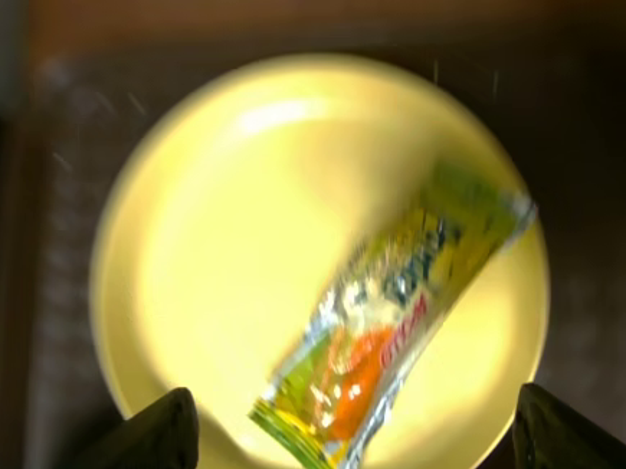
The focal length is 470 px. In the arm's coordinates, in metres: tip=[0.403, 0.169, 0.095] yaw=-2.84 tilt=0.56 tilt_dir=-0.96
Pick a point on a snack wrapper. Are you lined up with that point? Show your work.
Snack wrapper: pixel (395, 331)
Going straight down, the gripper lands at: (390, 369)
Offset right in the image ~ 0.002 m
Offset up in the image ~ 0.015 m
Image right, in the arm's axes = (cos(yaw), sin(yaw)) = (cos(-2.84), sin(-2.84)) = (-0.955, -0.297)
Image up, in the arm's axes = (-sin(yaw), cos(yaw)) = (0.297, -0.955)
Move = offset right * image right + offset up * image up = 0.002 * (-0.955, -0.297) + 0.015 * (0.297, -0.955) = (0.003, -0.015) m
New position = tip + move = (0.403, 0.169) + (0.003, -0.015) = (0.406, 0.154) m
Length of the move = sqrt(0.003**2 + (-0.015)**2) = 0.015 m
Lined up (within 0.02 m)? 0.015 < 0.02, so yes
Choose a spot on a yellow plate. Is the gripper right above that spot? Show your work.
Yellow plate: pixel (209, 245)
Going straight down, the gripper lands at: (390, 369)
Offset right in the image ~ -0.083 m
Offset up in the image ~ 0.051 m
Image right, in the arm's axes = (cos(yaw), sin(yaw)) = (cos(-2.84), sin(-2.84)) = (-0.955, -0.297)
Image up, in the arm's axes = (-sin(yaw), cos(yaw)) = (0.297, -0.955)
Move = offset right * image right + offset up * image up = -0.083 * (-0.955, -0.297) + 0.051 * (0.297, -0.955) = (0.094, -0.024) m
New position = tip + move = (0.403, 0.169) + (0.094, -0.024) = (0.497, 0.145) m
Length of the move = sqrt(0.094**2 + (-0.024)**2) = 0.097 m
Lined up (within 0.02 m)? 0.097 >= 0.02, so no
